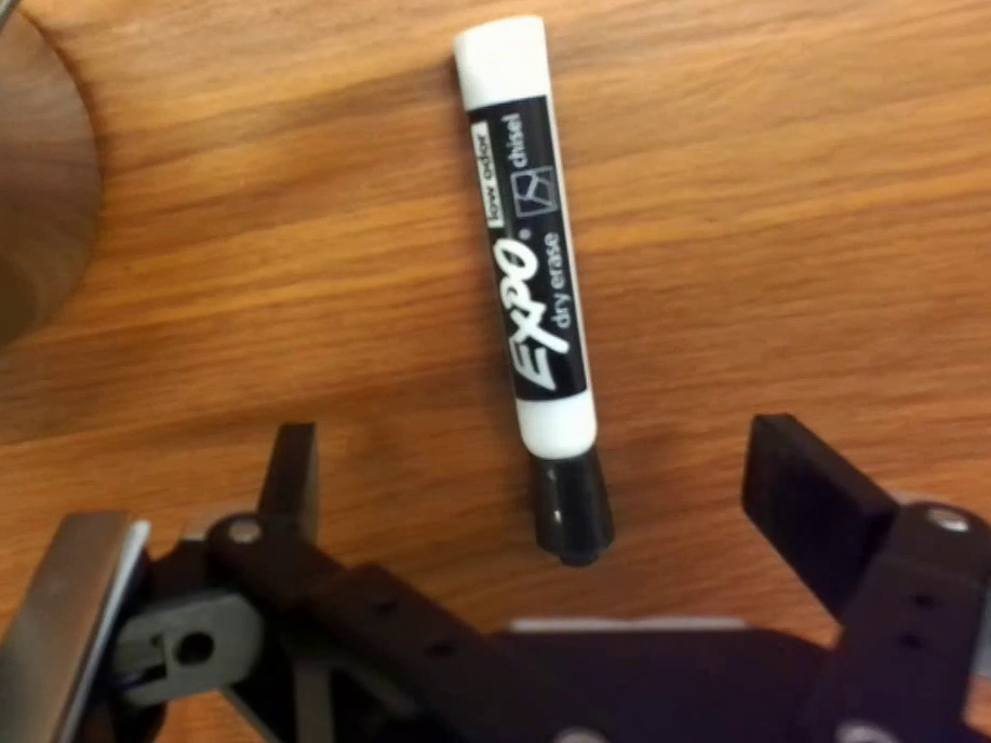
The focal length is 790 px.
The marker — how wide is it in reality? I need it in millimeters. about 17 mm
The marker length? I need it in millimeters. about 120 mm
